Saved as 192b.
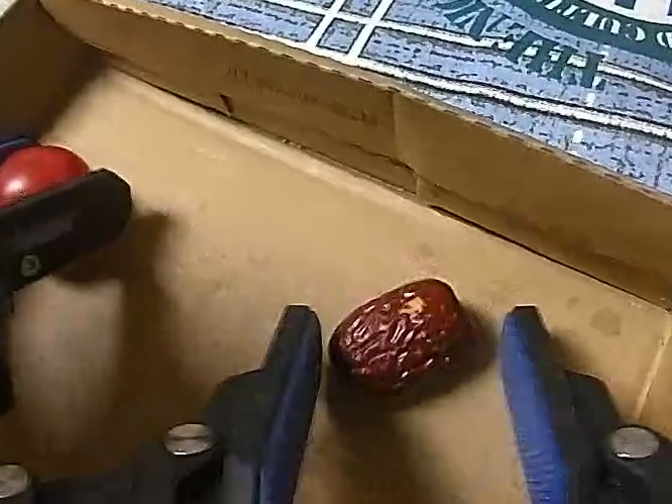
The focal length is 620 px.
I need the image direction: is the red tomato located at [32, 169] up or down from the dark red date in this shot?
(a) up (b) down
a
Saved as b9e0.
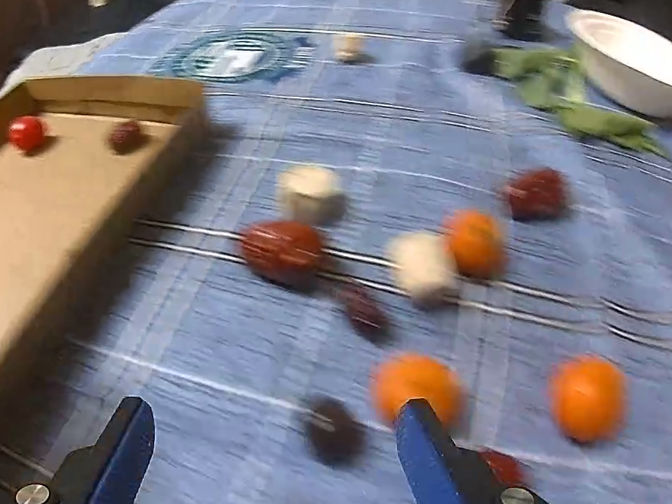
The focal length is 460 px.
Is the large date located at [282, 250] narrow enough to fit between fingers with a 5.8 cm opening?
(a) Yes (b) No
a
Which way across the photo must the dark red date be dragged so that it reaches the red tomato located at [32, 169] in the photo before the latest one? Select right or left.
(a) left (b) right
a
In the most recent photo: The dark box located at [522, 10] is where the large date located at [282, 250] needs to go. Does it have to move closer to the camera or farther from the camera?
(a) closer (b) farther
b
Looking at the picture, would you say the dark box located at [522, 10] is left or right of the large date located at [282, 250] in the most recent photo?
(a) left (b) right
b
